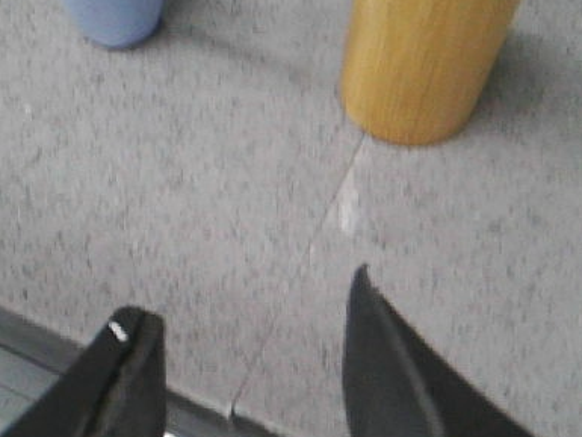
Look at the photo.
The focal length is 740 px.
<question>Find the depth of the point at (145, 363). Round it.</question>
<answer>10 cm</answer>
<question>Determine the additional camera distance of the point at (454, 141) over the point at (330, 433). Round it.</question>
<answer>8 cm</answer>
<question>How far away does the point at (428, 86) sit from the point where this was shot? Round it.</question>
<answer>38 cm</answer>
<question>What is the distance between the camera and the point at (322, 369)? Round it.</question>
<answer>37 cm</answer>
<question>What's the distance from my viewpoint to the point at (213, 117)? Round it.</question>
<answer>44 cm</answer>
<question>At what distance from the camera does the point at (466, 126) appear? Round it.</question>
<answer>44 cm</answer>
